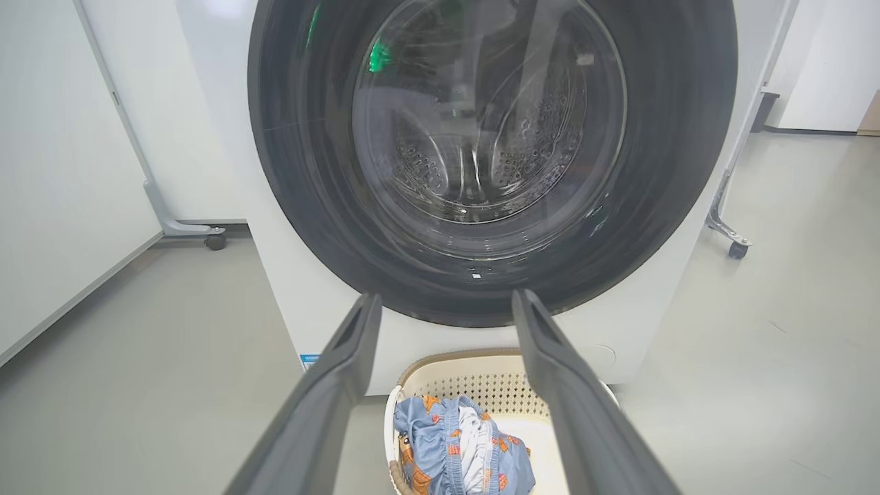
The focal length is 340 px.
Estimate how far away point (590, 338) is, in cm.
53.2
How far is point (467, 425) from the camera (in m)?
0.420
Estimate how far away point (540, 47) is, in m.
0.344
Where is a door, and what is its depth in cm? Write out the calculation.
Location: (309, 171)
Edges: (262, 163), (713, 163)
Size in pixels = 713 - 262 = 451 px
Real size: about 46.7 cm
Distance = focal length * real size / size in pixels = 340 * 46.7 / 451 = 35.2 cm
